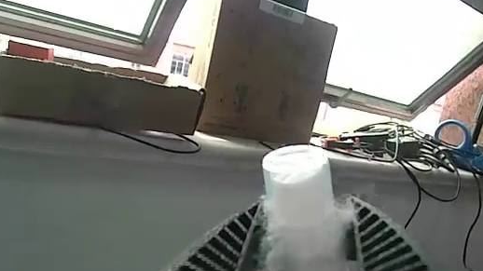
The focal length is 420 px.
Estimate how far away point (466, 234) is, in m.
0.918
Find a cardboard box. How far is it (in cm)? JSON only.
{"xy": [262, 53], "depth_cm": 55.6}
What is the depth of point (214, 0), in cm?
54.0
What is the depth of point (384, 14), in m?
1.065
